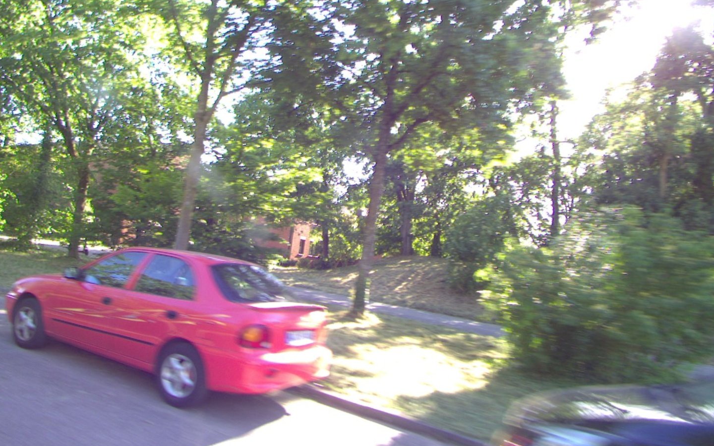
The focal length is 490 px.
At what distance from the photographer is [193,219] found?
10551mm

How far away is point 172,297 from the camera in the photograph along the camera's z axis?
4.90m

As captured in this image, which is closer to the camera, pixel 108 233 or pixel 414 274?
pixel 108 233

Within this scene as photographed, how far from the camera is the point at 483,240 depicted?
18.1 metres

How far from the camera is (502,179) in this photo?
23504 millimetres

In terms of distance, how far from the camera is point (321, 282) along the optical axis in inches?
884

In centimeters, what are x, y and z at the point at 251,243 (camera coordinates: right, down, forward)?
(-273, 50, 1243)

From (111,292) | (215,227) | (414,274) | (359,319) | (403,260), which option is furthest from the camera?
(403,260)

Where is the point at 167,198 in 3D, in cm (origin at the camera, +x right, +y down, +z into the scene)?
(-451, -56, 1132)

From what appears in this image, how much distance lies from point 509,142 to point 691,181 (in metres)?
11.5

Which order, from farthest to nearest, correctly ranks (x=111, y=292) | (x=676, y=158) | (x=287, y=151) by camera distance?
(x=676, y=158) → (x=287, y=151) → (x=111, y=292)

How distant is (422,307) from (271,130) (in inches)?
338

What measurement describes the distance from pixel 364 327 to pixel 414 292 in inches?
390

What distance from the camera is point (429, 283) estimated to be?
67.9 feet

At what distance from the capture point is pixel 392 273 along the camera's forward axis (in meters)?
23.2

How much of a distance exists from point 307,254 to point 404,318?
2874cm

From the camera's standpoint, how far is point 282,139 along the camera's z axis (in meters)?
13.9

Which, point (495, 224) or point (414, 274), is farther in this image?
point (414, 274)

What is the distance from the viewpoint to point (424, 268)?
23773 mm

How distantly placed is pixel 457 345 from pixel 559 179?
17734 millimetres

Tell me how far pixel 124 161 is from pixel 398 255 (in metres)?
21.3

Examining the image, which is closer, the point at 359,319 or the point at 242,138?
the point at 359,319

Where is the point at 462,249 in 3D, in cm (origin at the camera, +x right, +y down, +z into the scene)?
(383, 95, 1832)
